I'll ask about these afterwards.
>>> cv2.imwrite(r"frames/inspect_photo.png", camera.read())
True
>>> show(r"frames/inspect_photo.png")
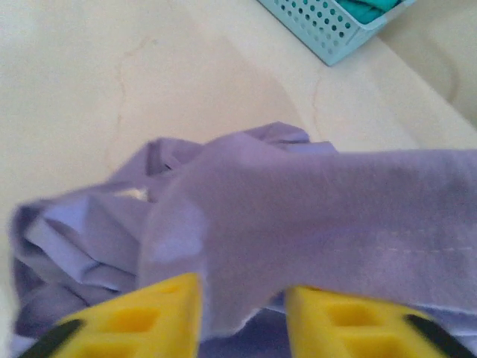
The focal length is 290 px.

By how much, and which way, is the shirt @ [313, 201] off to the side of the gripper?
1.9 centimetres right.
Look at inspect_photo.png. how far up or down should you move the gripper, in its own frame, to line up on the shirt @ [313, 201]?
3.0 centimetres up.
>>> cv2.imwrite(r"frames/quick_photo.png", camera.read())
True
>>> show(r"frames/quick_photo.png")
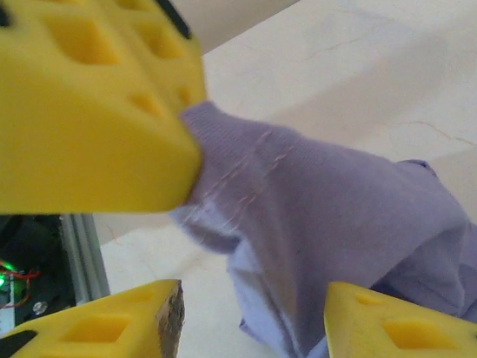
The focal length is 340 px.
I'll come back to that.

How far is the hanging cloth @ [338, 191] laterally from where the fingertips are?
2.3 centimetres right.
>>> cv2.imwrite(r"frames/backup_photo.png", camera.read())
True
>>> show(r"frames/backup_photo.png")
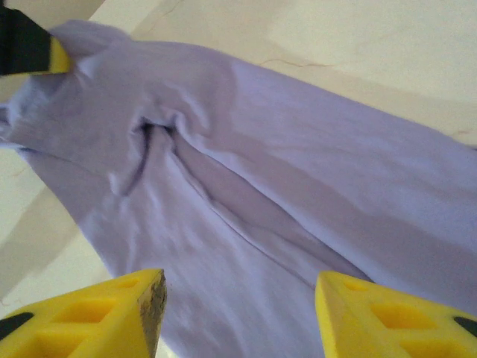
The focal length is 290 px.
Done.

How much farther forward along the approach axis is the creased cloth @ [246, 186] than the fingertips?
15.9 centimetres.
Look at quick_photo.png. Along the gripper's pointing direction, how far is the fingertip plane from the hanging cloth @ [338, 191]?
1.1 centimetres.
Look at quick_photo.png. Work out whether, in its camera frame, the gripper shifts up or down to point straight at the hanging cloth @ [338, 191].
Up.
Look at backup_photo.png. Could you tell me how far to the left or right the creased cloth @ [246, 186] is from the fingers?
0.5 centimetres right.
